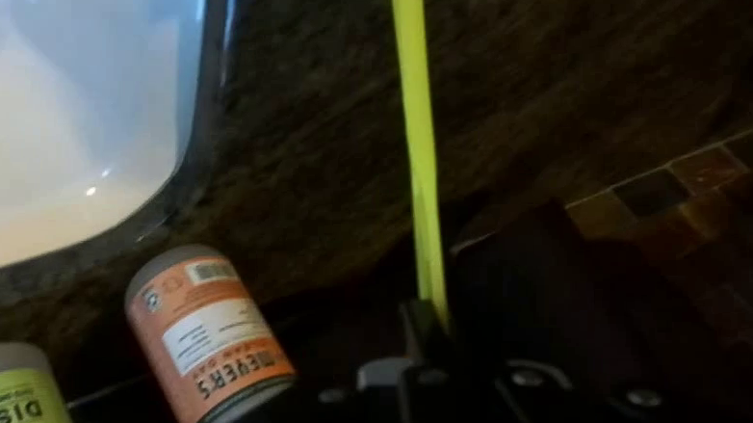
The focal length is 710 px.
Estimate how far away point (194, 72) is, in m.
0.34
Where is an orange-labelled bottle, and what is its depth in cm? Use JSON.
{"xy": [211, 341], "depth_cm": 37.1}
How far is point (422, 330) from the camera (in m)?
0.15
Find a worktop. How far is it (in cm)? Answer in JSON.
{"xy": [313, 101], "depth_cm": 37.1}
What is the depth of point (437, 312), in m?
0.16
